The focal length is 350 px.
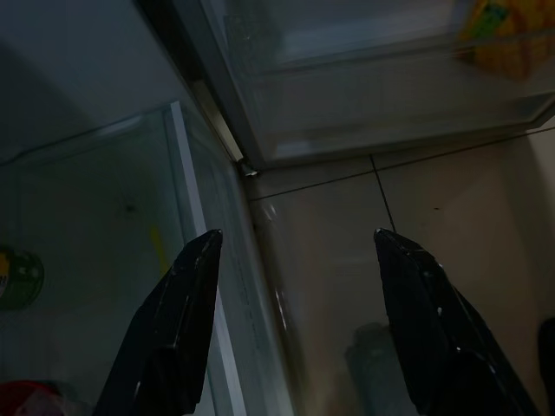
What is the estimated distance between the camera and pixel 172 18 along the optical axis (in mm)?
273

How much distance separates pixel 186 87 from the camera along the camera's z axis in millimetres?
343

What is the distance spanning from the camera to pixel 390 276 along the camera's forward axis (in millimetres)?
100

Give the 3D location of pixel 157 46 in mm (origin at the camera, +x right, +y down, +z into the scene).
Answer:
(-100, -130, 290)

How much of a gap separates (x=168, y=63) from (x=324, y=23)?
14.6 centimetres

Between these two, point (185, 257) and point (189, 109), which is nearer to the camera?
point (185, 257)

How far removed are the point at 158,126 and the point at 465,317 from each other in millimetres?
345

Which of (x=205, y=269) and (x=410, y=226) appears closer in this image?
(x=205, y=269)

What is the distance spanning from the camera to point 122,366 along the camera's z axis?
65 millimetres

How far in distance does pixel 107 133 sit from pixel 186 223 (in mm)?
133

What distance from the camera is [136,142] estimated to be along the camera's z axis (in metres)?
0.367

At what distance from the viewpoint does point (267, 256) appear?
60.3 cm

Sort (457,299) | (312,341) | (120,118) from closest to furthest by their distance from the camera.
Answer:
1. (457,299)
2. (120,118)
3. (312,341)

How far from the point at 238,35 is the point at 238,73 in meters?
0.045

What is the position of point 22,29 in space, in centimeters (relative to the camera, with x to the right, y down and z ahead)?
(-18.0, -12.2, 24.9)

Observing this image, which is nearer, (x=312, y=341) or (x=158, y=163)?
(x=158, y=163)

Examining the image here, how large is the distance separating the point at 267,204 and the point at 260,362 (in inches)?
10.42

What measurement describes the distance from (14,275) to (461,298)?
1.204ft

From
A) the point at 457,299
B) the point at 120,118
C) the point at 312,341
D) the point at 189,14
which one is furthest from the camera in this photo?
the point at 312,341

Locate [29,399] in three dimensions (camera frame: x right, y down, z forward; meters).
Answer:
(-0.193, 0.152, 0.274)

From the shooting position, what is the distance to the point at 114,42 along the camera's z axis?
27.6cm

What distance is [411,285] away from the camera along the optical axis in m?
0.084

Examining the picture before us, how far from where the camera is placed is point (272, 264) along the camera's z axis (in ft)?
1.962
